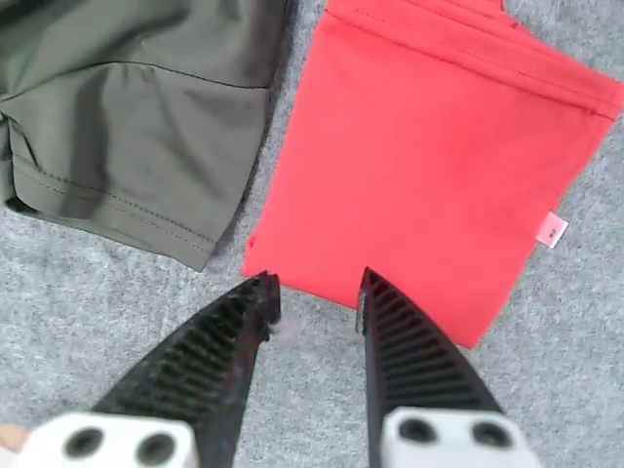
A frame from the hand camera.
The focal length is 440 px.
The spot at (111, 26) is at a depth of 209 millimetres.
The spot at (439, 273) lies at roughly 241 millimetres from the camera.
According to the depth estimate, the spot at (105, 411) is 80 millimetres from the camera.
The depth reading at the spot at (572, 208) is 271 millimetres.
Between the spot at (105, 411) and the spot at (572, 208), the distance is 279 millimetres.
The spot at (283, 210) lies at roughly 230 millimetres from the camera.
